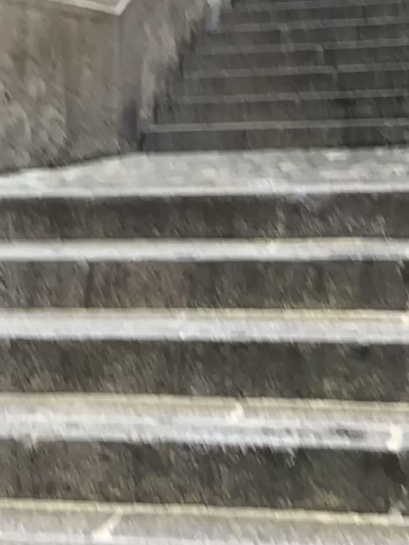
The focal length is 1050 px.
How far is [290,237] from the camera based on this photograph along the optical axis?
305cm

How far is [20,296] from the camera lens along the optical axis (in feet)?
9.99

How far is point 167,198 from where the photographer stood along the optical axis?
3.31 m

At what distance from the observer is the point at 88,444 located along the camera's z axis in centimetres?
244

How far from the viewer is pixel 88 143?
4.68m

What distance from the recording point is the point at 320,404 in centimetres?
249

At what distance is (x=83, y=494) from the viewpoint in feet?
7.96

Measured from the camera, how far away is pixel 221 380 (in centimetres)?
261

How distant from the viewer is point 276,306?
2.82m
